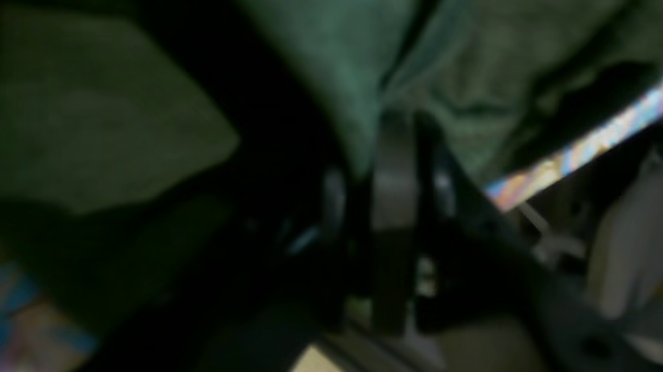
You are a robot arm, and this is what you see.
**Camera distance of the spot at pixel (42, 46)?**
9.2 cm

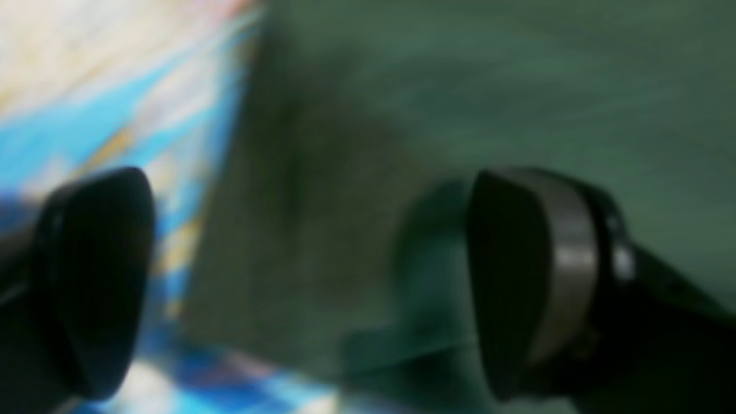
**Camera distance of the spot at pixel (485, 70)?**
14.3 cm

